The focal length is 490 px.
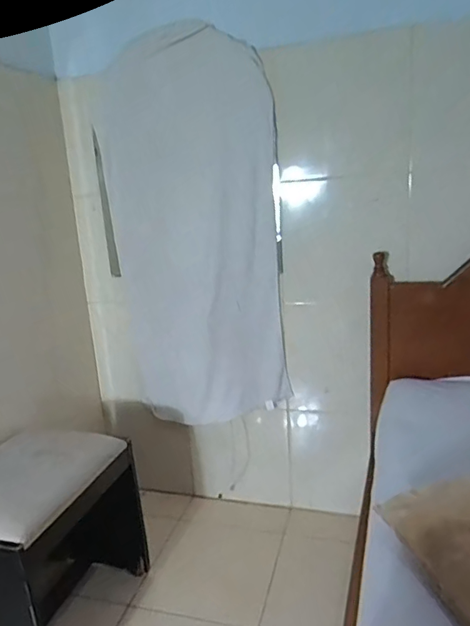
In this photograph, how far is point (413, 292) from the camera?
1.656m

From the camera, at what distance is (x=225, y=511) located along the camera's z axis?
1.848 meters

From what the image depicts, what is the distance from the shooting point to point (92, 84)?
63.57 inches

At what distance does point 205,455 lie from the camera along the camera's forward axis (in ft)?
6.275

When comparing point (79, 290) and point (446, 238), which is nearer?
point (446, 238)

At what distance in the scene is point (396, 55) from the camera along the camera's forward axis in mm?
1272

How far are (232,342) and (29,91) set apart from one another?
108.3 cm

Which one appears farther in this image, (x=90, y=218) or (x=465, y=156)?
(x=90, y=218)

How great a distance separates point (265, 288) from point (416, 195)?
1.841 ft

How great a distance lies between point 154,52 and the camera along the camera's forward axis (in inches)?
58.57

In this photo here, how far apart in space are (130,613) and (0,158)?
147.8cm

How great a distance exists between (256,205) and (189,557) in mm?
1232

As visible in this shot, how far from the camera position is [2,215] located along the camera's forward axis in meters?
1.639

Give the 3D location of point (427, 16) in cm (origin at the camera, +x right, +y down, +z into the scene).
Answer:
(45.3, -70.0, 114.6)

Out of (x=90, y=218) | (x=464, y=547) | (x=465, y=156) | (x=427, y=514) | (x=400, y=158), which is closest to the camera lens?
(x=464, y=547)

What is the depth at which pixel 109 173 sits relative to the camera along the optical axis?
1721 mm

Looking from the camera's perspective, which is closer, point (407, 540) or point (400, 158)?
point (407, 540)

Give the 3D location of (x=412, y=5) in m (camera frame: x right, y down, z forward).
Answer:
(0.431, -0.745, 1.178)

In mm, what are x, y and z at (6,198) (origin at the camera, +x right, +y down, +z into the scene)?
(-772, -385, 1641)

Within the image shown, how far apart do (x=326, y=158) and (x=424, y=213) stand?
13.68 inches

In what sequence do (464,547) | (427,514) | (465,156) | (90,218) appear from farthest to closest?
1. (90,218)
2. (465,156)
3. (427,514)
4. (464,547)

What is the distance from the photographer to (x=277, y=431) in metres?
1.848

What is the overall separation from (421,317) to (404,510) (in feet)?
3.678
